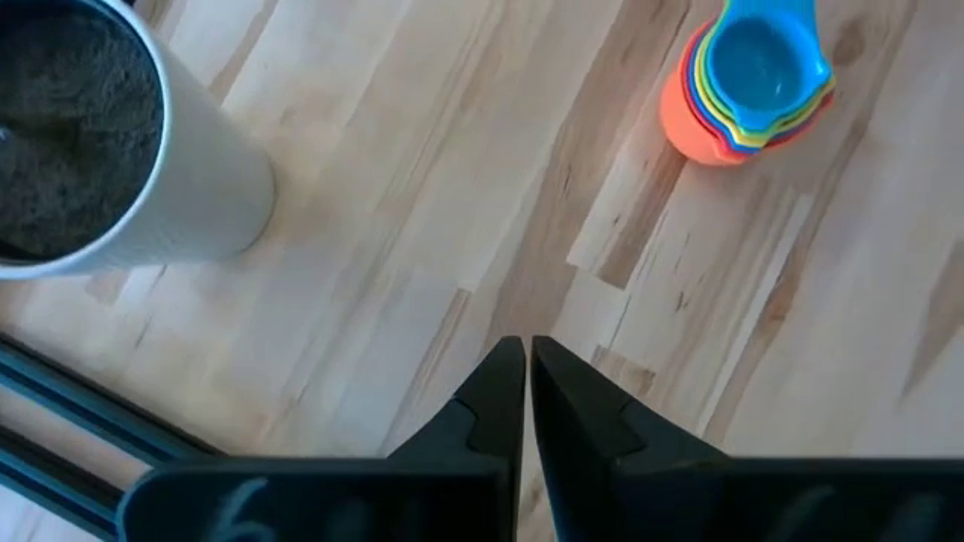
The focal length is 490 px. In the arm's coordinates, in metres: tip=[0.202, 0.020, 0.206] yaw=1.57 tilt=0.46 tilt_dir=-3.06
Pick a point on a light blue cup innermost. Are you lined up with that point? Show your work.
Light blue cup innermost: pixel (753, 68)
Where the gripper would land: (515, 340)
Gap right in the image ~ 0.131 m
Gap up in the image ~ 0.150 m
Image right, in the arm's axes = (cos(yaw), sin(yaw)) = (cos(1.57), sin(1.57)) = (0.001, 1.000)
Image up, in the arm's axes = (-sin(yaw), cos(yaw)) = (-1.000, 0.001)
Move = gap right * image right + gap up * image up = 0.131 * (0.001, 1.000) + 0.150 * (-1.000, 0.001) = (-0.150, 0.131) m
Target = tip + move = (0.202, 0.020) + (-0.150, 0.131) = (0.052, 0.151) m
Length of the move = sqrt((-0.150)**2 + 0.131**2) = 0.199 m
Lined up (within 0.02 m)? 0.199 >= 0.02, so no
